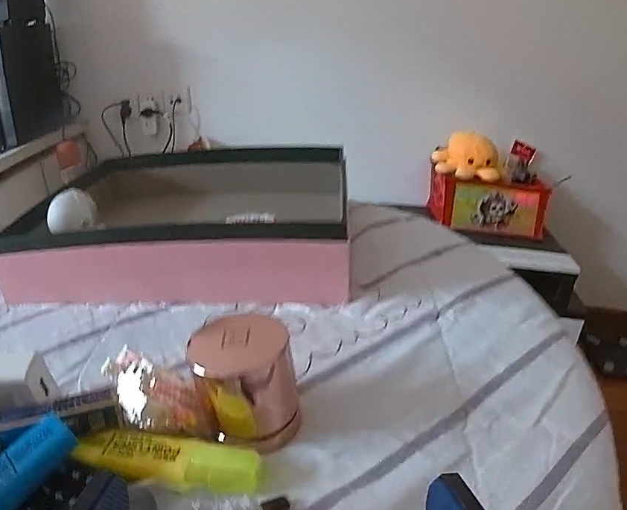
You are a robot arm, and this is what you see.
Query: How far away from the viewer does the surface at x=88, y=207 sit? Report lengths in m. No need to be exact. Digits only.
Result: 0.34
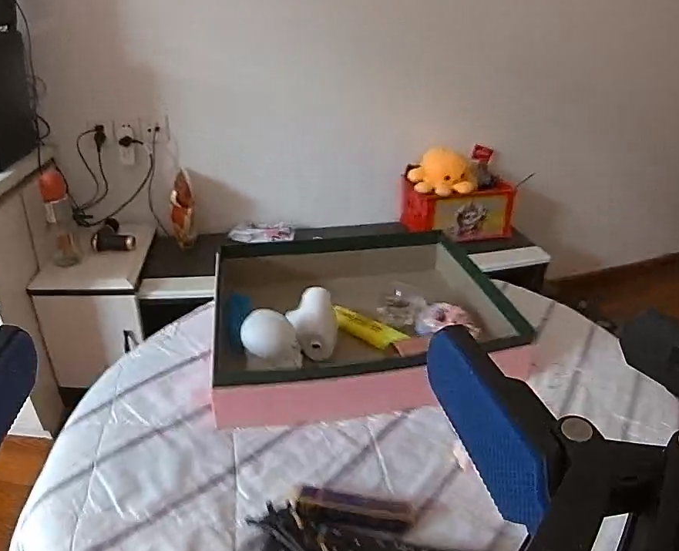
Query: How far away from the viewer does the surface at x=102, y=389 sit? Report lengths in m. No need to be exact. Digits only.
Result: 0.39
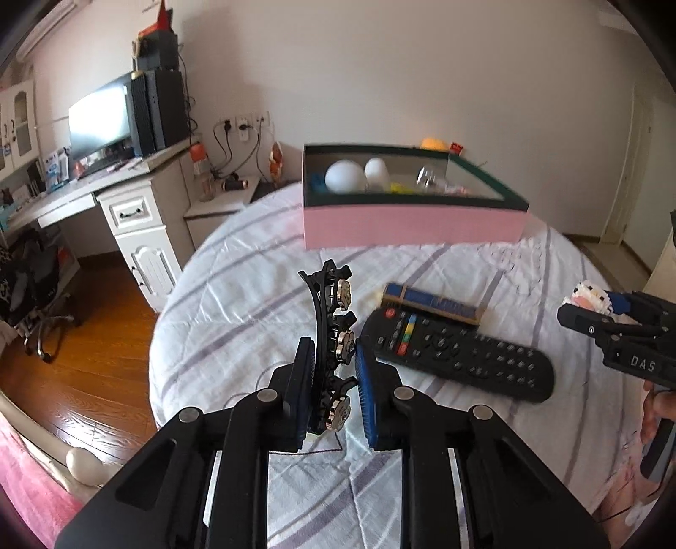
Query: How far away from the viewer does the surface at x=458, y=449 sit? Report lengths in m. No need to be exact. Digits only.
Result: 0.06
